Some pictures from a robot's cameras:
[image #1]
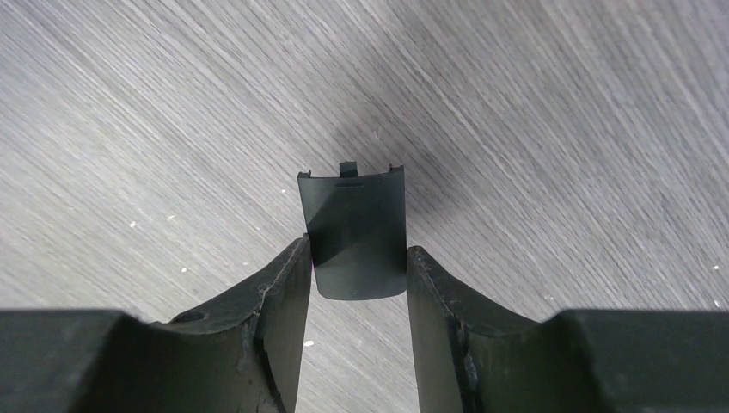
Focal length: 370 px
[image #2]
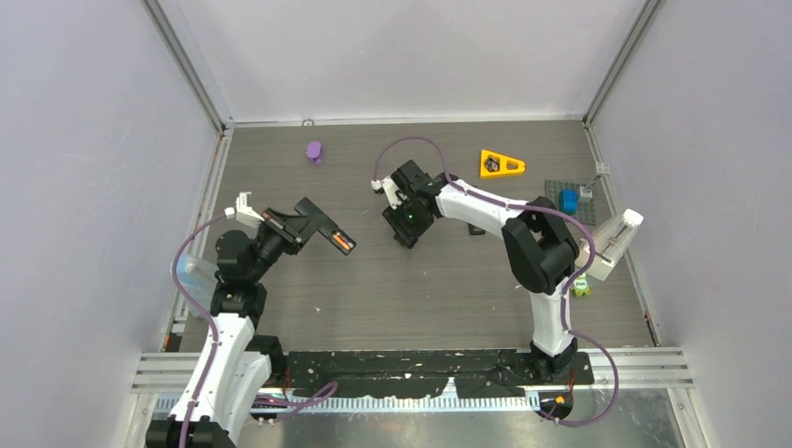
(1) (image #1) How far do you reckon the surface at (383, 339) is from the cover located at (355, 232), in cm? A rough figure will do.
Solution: 10 cm
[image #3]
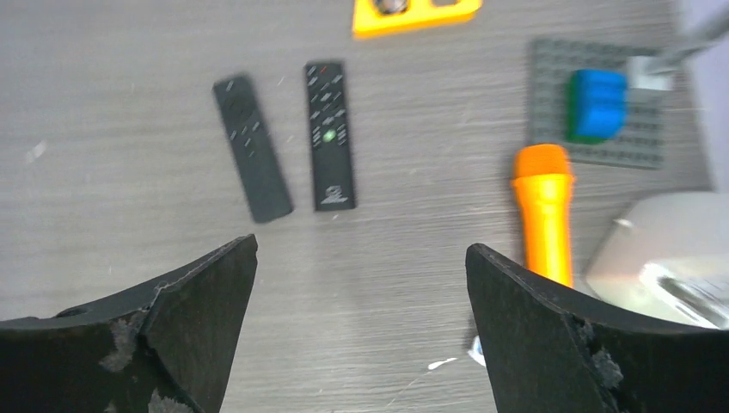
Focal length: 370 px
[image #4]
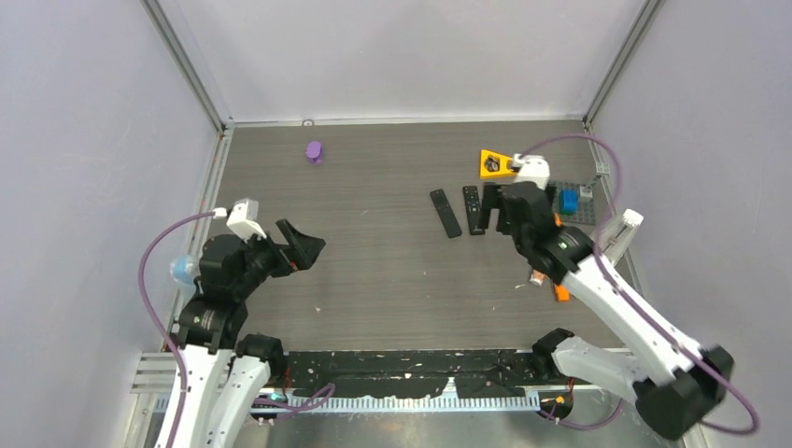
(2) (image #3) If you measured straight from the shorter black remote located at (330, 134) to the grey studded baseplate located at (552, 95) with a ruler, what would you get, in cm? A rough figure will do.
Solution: 22 cm
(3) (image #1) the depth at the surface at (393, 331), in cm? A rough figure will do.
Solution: 20 cm
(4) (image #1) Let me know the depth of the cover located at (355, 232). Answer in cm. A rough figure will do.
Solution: 14 cm
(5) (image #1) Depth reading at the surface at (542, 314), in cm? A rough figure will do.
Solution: 19 cm
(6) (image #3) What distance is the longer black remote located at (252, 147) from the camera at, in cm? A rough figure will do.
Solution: 36 cm
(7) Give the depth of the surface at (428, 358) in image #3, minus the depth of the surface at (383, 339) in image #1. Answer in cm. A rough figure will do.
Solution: 13 cm
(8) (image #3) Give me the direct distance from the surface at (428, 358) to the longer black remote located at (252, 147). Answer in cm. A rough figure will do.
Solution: 26 cm
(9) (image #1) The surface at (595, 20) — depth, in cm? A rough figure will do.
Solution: 13 cm
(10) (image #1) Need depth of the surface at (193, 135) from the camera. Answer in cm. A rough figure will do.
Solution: 17 cm
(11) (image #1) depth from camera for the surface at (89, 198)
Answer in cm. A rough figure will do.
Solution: 19 cm
